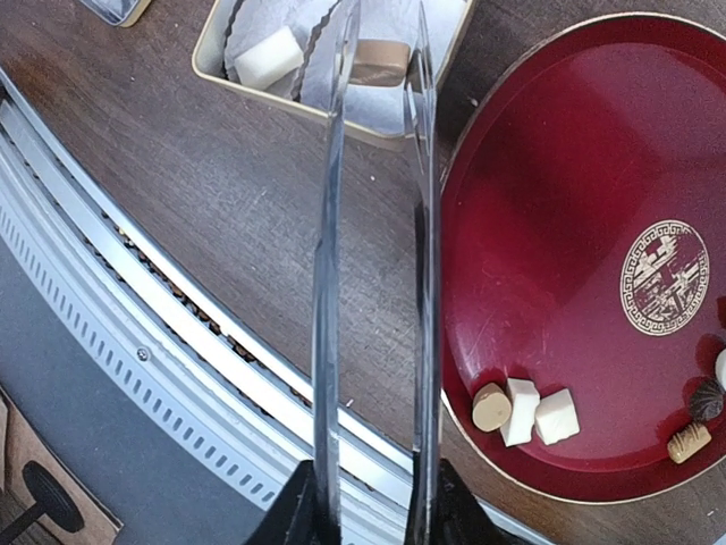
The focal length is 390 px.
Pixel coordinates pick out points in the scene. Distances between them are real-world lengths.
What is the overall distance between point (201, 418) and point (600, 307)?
0.902ft

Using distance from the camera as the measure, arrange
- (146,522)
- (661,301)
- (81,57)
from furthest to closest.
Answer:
(146,522)
(81,57)
(661,301)

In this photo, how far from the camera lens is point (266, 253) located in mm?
220

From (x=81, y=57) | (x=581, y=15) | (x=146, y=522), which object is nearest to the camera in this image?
(x=581, y=15)

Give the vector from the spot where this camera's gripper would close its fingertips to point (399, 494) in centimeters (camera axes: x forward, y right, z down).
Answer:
(14.7, 2.0, 10.3)

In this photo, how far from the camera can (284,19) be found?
0.180 metres

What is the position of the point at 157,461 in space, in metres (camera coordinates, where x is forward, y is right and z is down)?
(0.268, -0.182, 0.165)

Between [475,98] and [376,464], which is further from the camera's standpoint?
[376,464]

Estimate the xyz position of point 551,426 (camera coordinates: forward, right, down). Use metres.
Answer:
(0.194, 0.106, 0.091)

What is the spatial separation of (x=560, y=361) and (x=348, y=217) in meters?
0.148

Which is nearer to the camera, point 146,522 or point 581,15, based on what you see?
point 581,15

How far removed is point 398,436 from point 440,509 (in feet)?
0.563

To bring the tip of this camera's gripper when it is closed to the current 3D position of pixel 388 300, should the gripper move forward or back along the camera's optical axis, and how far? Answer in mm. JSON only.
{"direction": "forward", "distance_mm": 122}

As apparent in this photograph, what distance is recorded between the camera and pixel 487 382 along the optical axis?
0.210 metres

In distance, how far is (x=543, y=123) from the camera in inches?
7.02

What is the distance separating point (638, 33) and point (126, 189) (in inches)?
13.19

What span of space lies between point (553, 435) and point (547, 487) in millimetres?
41

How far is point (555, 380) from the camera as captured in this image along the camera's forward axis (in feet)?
0.670

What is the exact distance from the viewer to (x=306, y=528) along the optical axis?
66mm

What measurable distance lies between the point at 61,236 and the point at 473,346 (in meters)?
0.318

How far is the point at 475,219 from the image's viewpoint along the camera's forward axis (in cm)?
19.5

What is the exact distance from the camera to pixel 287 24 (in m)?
0.181

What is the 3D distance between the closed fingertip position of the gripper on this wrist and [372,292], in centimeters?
12.9

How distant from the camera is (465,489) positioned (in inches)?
2.86

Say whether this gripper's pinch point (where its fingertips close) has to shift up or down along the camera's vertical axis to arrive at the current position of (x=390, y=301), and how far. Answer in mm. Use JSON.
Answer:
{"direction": "up", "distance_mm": 37}

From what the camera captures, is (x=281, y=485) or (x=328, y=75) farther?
(x=281, y=485)

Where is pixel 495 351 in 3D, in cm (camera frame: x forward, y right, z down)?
(20.7, 7.1, 4.6)
